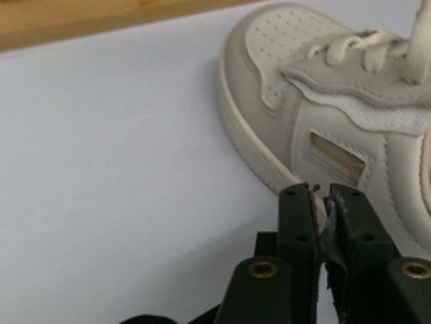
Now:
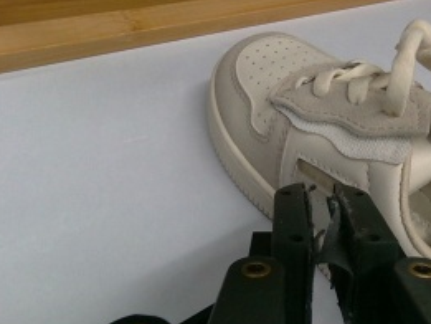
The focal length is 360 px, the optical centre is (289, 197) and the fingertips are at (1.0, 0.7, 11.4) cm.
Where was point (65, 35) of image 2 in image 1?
[71, 11]
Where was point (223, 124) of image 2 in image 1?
[233, 100]
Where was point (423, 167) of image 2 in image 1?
out of view
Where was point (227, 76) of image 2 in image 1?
[236, 50]
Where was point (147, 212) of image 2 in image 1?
[156, 194]
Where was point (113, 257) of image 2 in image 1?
[121, 244]
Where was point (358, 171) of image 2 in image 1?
[374, 144]
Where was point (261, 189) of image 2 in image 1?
[273, 167]
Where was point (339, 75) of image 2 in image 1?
[354, 43]
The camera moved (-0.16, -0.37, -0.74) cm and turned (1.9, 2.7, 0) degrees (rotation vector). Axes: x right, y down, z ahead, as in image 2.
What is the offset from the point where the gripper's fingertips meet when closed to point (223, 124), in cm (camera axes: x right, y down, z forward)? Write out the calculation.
Same point in image 1: (233, 100)
Lens distortion: small
With the camera's turn undone = (233, 100) rotated by (-1.9, -2.7, 0) degrees = (216, 112)
Parallax in y = 112 - 124 = -12 px
Pixels from centre = 112 - 197 = -85 px
Depth = (focal length * move down - pixels from centre * move ahead) / parallax = (360 * (-0.37) - (-85) * (-0.74)) / (-12) = (-133.2 - 62.9) / (-12) = -196.1 / (-12) = 16.3 cm
Right of the camera = (x - centre x) * depth / focal length = (223 - 289) * 16.3 / 360 = -3.0 cm
Down from the camera = (y - centre y) * depth / focal length = (124 - 197) * 16.3 / 360 = -3.3 cm
From the fingertips = (right, down, depth) - fingertips = (-3.0, -3.3, 16.3) - (1.0, 0.7, 11.4) = (-4.0, -4.0, 4.9) cm
Would closing now pinch that exact spot? no
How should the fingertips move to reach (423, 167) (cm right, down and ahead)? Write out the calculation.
Same point in image 1: out of view, so can't triangulate
Depth by eye ≈ 13.2 cm
Right of the camera = (x - centre x) * depth / focal length = (423 - 289) * 13.2 / 360 = 4.9 cm
Down from the camera = (y - centre y) * depth / focal length = (167 - 197) * 13.2 / 360 = -1.1 cm
From the fingertips = (right, down, depth) - fingertips = (4.9, -1.1, 13.2) - (1.0, 0.7, 11.4) = (3.9, -1.8, 1.8) cm
Would closing now pinch that exact spot? no
